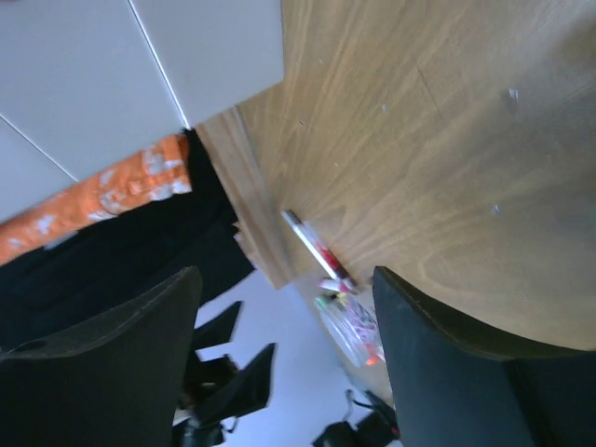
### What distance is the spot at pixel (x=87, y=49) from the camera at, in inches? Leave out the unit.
6.5

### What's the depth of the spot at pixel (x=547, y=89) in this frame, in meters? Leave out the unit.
0.101

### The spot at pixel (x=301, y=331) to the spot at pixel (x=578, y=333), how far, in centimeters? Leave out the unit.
87.3

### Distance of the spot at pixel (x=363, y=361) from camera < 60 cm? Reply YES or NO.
YES.

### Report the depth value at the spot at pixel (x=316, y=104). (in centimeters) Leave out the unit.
23.8

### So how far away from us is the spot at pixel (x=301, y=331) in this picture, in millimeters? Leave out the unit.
974

